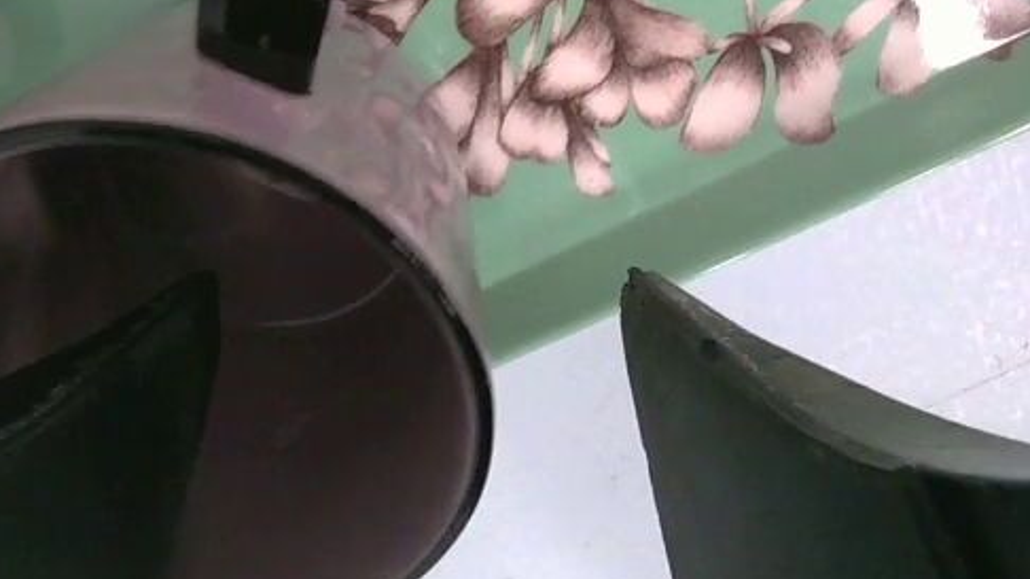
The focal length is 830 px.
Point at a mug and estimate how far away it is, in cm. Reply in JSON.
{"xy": [265, 147], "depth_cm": 9.4}
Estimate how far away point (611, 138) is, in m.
0.18
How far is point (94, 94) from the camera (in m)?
0.10
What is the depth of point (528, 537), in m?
0.24
